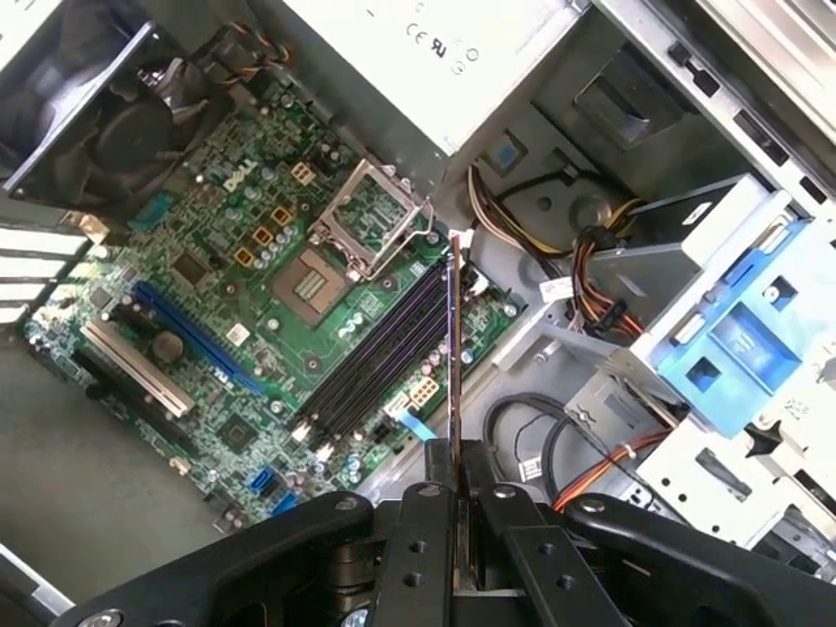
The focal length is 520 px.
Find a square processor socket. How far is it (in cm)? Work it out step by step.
Location: (308, 286)
Edge pixels: (290, 309), (329, 262)
Apparent size = sqrt((329 - 290)**2 + (309 - 262)**2) = 61 px
True size ~ 4.1 cm
Distance from the camera = focal length * true size / apparent size = 520 * 4.1 / 61 = 35.0 cm
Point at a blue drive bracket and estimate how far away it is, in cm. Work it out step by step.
Location: (767, 312)
Edge pixels: (719, 285), (802, 362)
Apparent size = sqrt((802 - 719)**2 + (362 - 285)**2) = 113 px
True size ~ 4.4 cm
Distance from the camera = focal length * true size / apparent size = 520 * 4.4 / 113 = 20.2 cm
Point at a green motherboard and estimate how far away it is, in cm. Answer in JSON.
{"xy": [225, 257], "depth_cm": 34.5}
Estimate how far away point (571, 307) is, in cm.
34.7
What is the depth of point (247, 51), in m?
0.297
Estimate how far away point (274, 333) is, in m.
0.350
